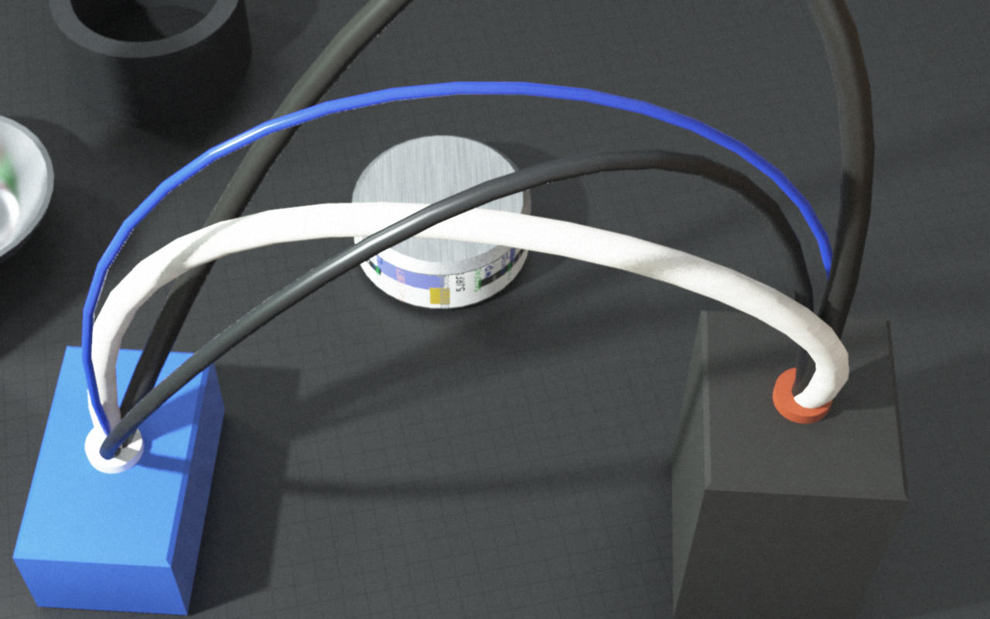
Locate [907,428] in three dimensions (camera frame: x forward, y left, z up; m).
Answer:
(0.720, -0.187, -0.054)

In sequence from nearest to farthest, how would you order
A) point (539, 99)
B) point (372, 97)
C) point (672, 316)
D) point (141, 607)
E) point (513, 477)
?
point (372, 97) → point (141, 607) → point (513, 477) → point (672, 316) → point (539, 99)

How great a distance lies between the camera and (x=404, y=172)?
2.487 ft

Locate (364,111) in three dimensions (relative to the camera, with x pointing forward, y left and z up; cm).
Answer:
(82.8, 6.8, 10.3)

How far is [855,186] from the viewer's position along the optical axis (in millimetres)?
491

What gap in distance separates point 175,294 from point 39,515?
0.368 feet

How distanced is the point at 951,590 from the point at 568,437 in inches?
6.96

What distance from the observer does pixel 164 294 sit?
758 mm

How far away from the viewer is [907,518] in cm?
69.3

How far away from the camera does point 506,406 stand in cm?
72.4

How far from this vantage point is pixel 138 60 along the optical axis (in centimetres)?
78.3

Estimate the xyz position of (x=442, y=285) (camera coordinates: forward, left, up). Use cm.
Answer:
(73.5, 2.4, 1.1)

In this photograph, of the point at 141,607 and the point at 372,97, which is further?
the point at 141,607

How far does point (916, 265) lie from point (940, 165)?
6.7cm

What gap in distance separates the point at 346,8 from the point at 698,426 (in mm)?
374

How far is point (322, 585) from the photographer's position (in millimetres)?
671

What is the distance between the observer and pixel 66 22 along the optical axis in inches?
31.31

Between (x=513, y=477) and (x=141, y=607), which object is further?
(x=513, y=477)

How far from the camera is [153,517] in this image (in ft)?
2.083

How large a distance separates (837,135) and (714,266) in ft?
1.092

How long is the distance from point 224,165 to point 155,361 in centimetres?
20.7

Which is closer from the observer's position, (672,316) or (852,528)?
(852,528)

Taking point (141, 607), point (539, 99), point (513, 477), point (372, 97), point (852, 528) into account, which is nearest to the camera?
point (372, 97)
